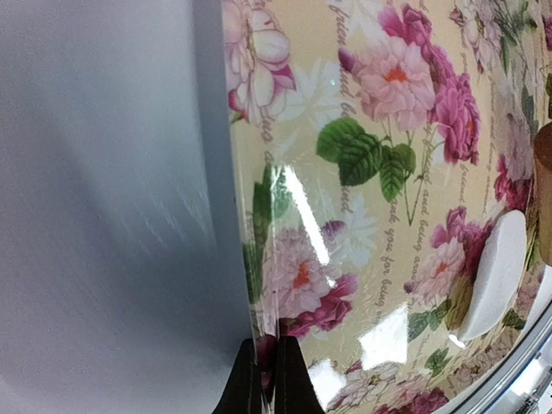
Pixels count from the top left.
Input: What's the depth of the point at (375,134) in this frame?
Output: Looks like 0.084 metres.
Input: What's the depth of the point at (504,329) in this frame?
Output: Looks like 0.172 metres.
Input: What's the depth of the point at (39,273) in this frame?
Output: Looks like 0.068 metres.
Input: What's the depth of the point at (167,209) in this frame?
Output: Looks like 0.075 metres.
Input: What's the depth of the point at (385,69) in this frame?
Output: Looks like 0.080 metres.
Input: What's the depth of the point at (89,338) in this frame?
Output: Looks like 0.077 metres.
